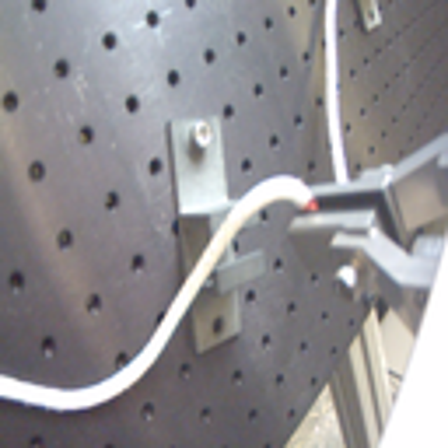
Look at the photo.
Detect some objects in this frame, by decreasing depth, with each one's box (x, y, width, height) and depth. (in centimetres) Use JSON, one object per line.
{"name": "silver screw", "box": [192, 119, 22, 35], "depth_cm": 18.1}
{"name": "gray metal bracket", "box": [172, 119, 94, 235], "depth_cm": 17.5}

